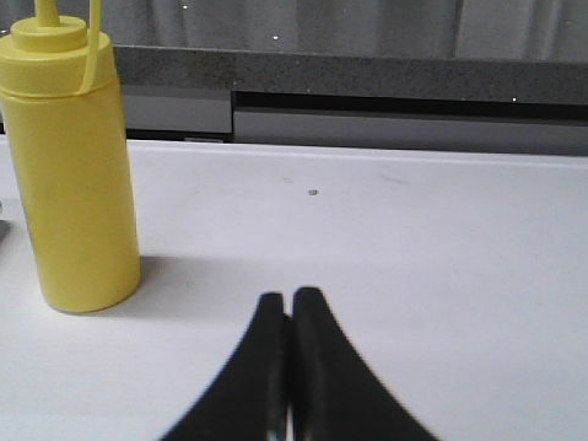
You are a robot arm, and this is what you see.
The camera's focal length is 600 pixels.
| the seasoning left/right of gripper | left |
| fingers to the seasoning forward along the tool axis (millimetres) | 205 |
